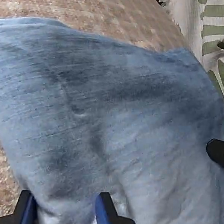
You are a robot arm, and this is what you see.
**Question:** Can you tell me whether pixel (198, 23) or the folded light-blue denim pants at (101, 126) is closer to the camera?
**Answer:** the folded light-blue denim pants at (101, 126)

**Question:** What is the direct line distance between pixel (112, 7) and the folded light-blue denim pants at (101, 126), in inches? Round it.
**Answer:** 9in

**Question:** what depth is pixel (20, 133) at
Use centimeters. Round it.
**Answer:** 11cm

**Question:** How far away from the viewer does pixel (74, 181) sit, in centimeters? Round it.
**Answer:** 12cm

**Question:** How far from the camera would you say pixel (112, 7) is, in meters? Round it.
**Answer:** 0.31m

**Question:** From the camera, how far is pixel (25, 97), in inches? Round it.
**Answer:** 5in

